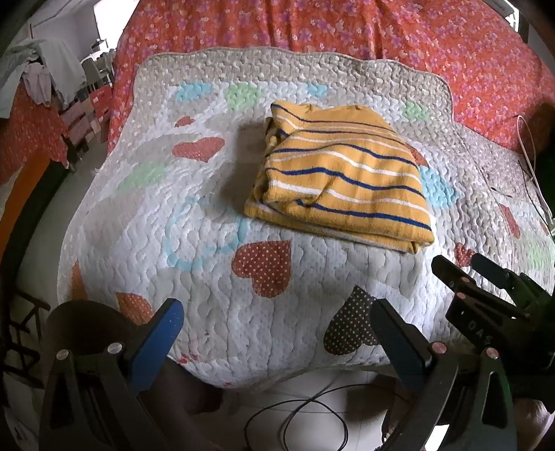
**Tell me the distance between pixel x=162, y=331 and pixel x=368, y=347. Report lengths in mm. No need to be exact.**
185 mm

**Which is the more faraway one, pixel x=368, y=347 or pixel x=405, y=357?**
pixel x=368, y=347

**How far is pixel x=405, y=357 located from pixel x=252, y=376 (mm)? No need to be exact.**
173 mm

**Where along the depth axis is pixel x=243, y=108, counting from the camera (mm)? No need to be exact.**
425 mm

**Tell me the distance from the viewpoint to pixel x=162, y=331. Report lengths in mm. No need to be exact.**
76 mm

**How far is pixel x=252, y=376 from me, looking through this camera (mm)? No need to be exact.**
182 mm

